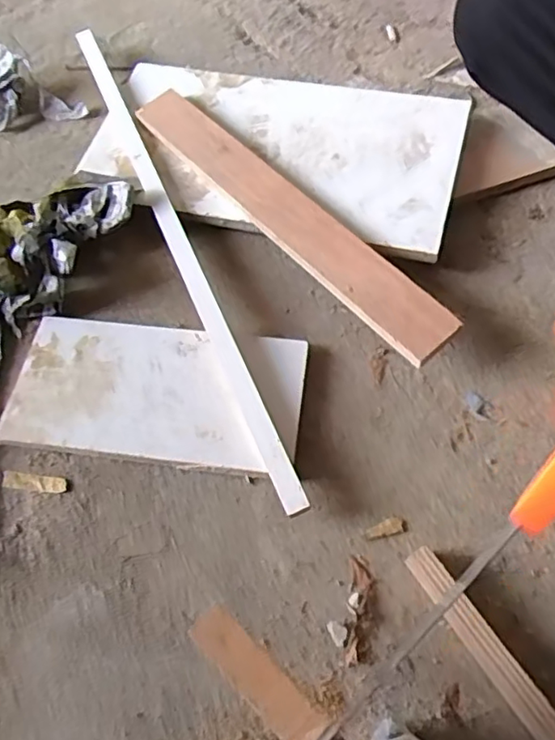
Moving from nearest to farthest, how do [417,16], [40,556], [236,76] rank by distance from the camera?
[40,556], [236,76], [417,16]

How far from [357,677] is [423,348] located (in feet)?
0.89

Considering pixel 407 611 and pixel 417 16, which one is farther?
pixel 417 16

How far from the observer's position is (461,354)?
596 millimetres

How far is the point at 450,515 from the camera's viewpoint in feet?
1.71

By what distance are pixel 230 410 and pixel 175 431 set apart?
5.3 centimetres

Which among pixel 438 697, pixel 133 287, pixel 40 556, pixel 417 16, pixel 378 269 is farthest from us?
pixel 417 16

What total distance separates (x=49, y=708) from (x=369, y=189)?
0.55m

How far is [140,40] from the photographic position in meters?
0.85

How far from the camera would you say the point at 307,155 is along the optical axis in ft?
2.23

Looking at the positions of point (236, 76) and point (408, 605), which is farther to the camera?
point (236, 76)

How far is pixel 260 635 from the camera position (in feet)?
1.60

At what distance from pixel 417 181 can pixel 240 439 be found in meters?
0.34

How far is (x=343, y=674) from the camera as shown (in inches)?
18.55

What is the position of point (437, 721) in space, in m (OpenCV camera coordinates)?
(0.117, 0.256, 0.455)

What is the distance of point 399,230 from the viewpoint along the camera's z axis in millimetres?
617

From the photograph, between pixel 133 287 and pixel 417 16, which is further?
pixel 417 16

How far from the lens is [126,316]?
2.046ft

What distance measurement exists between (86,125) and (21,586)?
0.56m

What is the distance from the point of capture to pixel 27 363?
23.26 inches

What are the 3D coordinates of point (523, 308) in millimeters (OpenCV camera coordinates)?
(250, -63, 615)

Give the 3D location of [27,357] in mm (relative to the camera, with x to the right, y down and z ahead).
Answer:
(-245, -13, 595)

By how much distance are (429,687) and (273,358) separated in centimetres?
30.2
